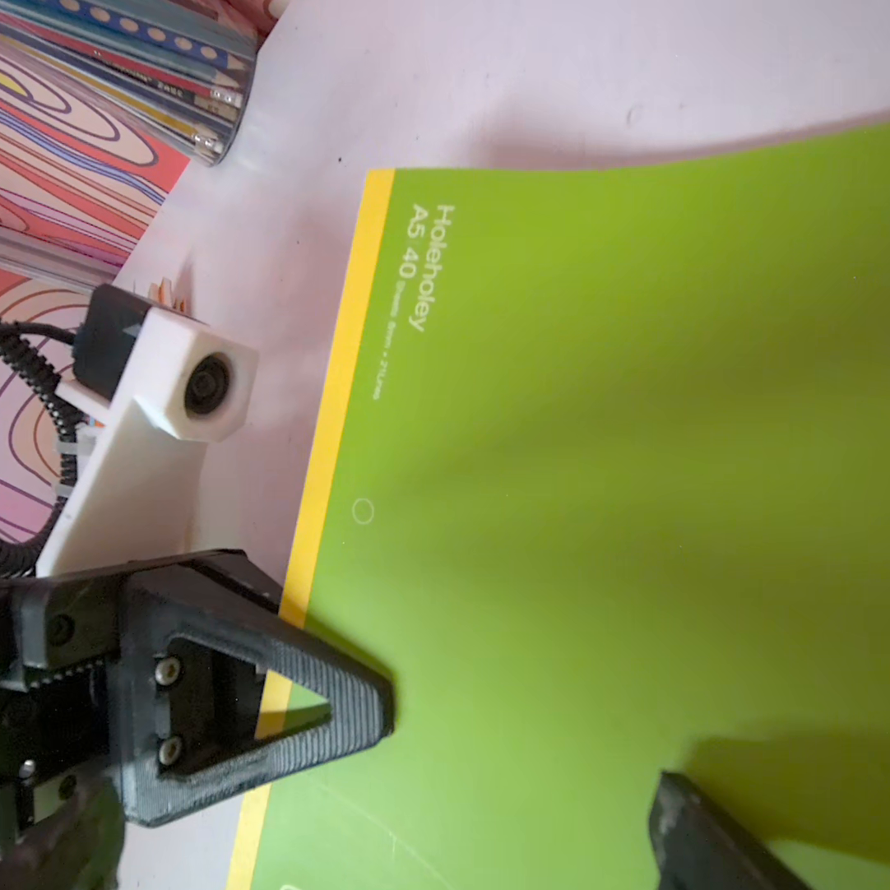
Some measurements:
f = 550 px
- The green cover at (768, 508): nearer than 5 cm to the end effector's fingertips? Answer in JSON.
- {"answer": false}
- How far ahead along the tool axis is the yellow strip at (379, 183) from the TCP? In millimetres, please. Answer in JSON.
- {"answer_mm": 119}
